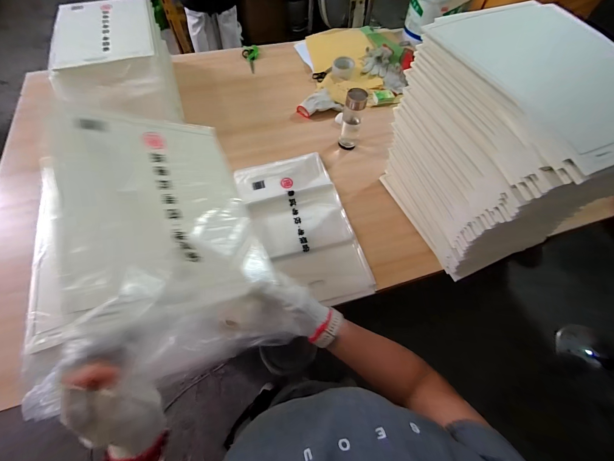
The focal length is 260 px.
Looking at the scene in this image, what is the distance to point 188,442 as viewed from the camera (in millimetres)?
1077

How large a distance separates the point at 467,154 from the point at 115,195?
593mm

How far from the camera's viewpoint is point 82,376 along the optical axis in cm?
23.2

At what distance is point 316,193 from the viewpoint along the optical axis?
793 millimetres

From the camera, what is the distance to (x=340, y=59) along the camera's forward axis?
103.9 centimetres

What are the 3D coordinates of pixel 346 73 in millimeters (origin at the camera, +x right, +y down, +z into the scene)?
(159, -632, 1054)

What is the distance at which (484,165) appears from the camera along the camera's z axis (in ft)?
1.50

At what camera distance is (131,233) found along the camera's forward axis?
350 mm

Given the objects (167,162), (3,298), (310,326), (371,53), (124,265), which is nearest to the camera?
(124,265)

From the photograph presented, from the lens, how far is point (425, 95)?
1.824 ft

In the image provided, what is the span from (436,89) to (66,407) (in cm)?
70.1

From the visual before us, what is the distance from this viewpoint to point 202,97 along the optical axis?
3.207 feet

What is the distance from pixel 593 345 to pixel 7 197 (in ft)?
8.06

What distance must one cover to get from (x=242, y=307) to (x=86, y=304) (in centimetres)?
16.9

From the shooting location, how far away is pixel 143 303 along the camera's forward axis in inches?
11.50

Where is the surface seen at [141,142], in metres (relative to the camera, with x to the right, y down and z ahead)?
(-0.284, -0.150, 0.449)

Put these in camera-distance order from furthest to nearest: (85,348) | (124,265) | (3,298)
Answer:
(3,298), (124,265), (85,348)

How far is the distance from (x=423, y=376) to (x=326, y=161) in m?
0.66

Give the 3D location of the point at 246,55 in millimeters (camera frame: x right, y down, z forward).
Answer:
(-262, -755, 1131)

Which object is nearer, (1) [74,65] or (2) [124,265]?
(2) [124,265]

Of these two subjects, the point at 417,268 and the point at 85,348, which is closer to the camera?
the point at 85,348

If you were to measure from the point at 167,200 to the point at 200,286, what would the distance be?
0.16 meters

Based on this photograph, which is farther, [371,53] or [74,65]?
[371,53]
